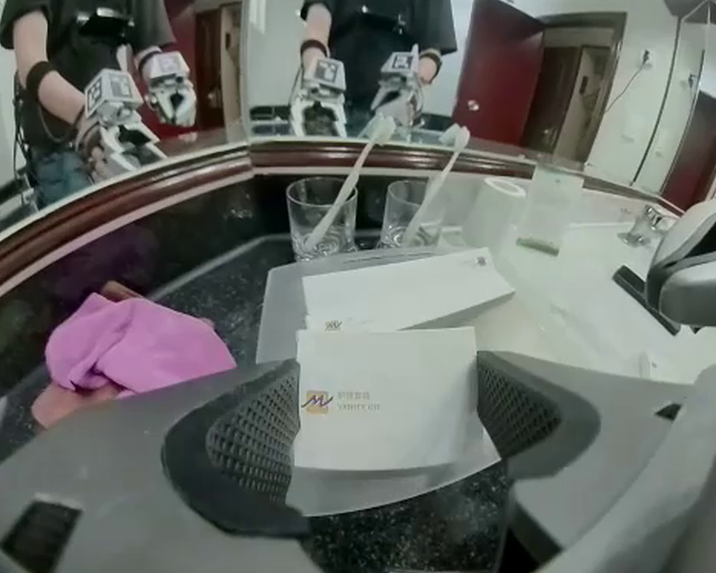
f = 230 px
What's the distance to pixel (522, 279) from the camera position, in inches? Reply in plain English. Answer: From the viewpoint of this photo, pixel (522, 279) is 11 in away.
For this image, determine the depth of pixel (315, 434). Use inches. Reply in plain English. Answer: The distance between the lens and pixel (315, 434) is 4 in.
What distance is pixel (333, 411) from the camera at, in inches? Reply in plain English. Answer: Pixel (333, 411) sits 4 in from the camera.
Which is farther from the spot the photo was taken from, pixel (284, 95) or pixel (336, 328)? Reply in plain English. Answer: Given pixel (284, 95) and pixel (336, 328), the farther one from the lens is pixel (284, 95).
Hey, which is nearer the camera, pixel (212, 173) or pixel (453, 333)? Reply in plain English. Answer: For pixel (212, 173) versus pixel (453, 333), closer to the camera is pixel (453, 333).
